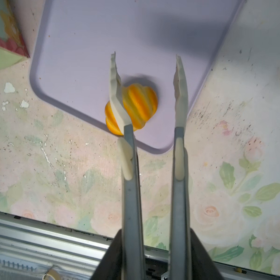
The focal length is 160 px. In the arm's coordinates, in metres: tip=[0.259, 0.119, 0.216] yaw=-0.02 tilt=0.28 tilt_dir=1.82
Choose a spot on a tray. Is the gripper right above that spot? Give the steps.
Tray: at (83, 36)
Spot straight below the gripper: (159, 154)
Error right in the image: about -0.125 m
Error up in the image: about 0.182 m
Image right, in the arm's axes = (cos(yaw), sin(yaw)) = (cos(-0.02), sin(-0.02)) = (1.000, -0.020)
Image up, in the arm's axes = (-sin(yaw), cos(yaw)) = (0.020, 1.000)
Move = error right * image right + error up * image up = -0.125 * (1.000, -0.020) + 0.182 * (0.020, 1.000) = (-0.121, 0.184) m
Goal = tip + move = (0.259, 0.119) + (-0.121, 0.184) = (0.138, 0.303) m
Length of the move = sqrt((-0.121)^2 + 0.184^2) = 0.220 m
Lined up (within 0.02 m)? 0.220 >= 0.02, so no
